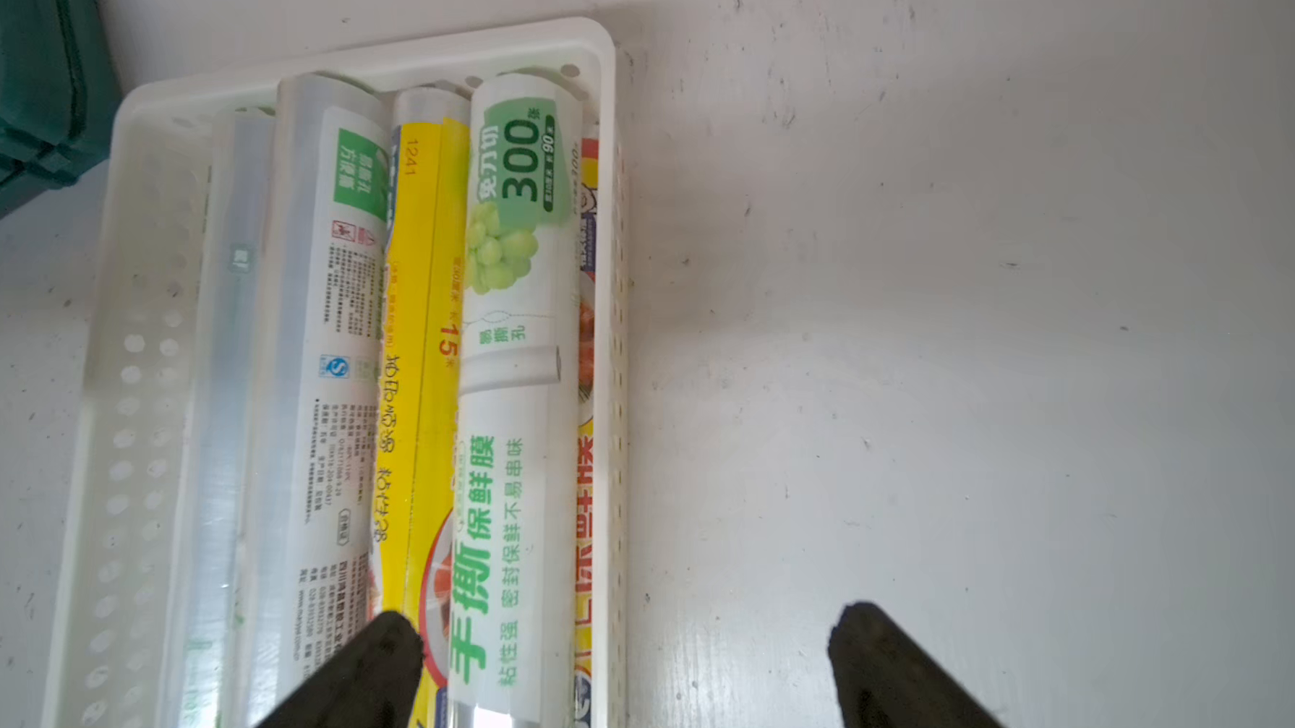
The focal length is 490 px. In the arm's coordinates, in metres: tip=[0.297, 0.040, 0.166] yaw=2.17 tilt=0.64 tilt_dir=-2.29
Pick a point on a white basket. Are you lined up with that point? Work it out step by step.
White basket: pixel (110, 600)
Spot straight below the gripper: (667, 521)
Gap right in the image ≈ -0.263 m
Gap up in the image ≈ -0.036 m
Image right, in the arm's axes = (cos(yaw), sin(yaw)) = (cos(2.17), sin(2.17)) = (-0.564, 0.826)
Image up, in the arm's axes = (-sin(yaw), cos(yaw)) = (-0.826, -0.564)
Move = gap right · image right + gap up · image up = -0.263 · (-0.564, 0.826) + (-0.036) · (-0.826, -0.564) = (0.178, -0.197) m
Goal = tip + move = (0.297, 0.040) + (0.178, -0.197) = (0.475, -0.157) m
Distance to move = √(0.178² + (-0.197)²) = 0.266 m
Lined up (within 0.02 m)? 0.266 ≥ 0.02, so no
